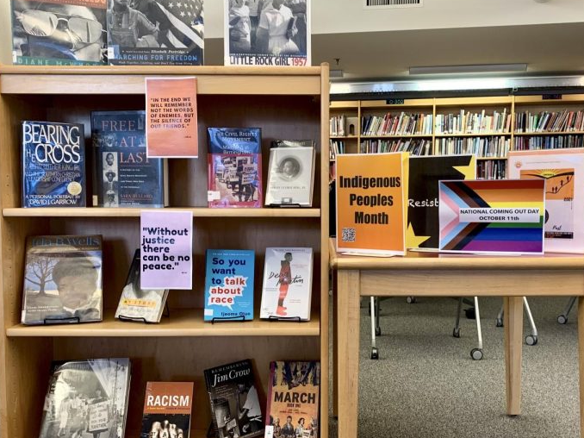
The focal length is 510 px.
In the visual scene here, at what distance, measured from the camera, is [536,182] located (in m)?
1.35

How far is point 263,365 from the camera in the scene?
177cm

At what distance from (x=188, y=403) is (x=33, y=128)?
0.94 meters

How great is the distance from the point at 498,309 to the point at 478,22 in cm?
267

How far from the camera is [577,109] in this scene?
681 cm

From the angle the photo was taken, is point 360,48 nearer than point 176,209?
No

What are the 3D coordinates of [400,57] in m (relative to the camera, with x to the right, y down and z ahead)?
(1.27, -1.87, 5.93)

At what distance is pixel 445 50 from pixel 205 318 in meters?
4.97

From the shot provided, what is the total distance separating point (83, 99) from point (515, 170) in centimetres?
142

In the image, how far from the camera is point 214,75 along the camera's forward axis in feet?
4.76

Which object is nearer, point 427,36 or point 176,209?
point 176,209

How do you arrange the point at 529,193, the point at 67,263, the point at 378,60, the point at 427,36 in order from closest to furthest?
the point at 529,193 → the point at 67,263 → the point at 427,36 → the point at 378,60

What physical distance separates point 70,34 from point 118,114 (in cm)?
25

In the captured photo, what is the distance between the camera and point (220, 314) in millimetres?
1573

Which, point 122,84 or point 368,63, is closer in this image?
point 122,84

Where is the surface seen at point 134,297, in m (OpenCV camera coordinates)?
(-0.49, 0.25, 1.61)

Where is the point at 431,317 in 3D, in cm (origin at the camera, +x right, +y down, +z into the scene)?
(103, 73, 371)

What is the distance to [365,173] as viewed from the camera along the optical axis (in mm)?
1538

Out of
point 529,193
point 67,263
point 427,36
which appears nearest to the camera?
point 529,193

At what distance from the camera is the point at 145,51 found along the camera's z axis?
151 cm

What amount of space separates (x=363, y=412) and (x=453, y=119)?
5594 millimetres

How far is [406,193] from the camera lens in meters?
1.49

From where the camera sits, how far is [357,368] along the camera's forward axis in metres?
1.44
